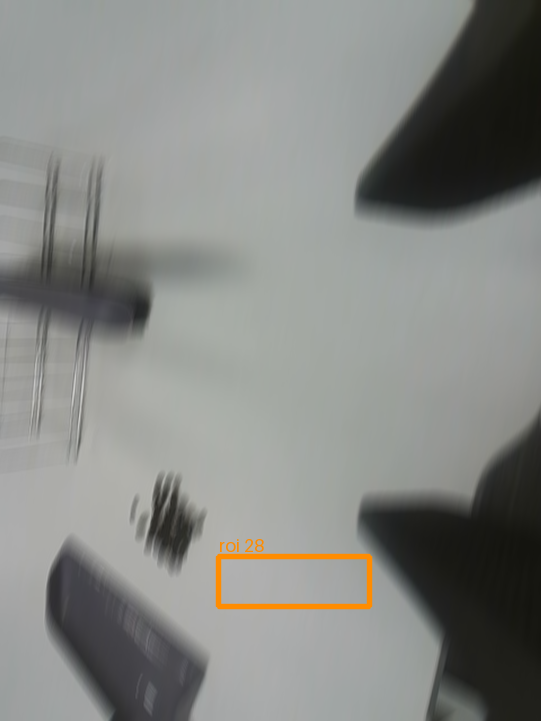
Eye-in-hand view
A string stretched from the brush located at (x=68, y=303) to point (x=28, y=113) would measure 0.351 m.
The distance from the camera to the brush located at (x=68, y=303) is 0.411 m.
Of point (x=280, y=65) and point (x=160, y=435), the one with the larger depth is point (x=160, y=435).
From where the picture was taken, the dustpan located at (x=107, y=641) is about 0.578 m away.
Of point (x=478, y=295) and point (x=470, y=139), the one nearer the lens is point (x=470, y=139).
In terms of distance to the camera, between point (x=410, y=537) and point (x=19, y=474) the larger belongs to point (x=19, y=474).
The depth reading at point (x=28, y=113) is 0.642 m.
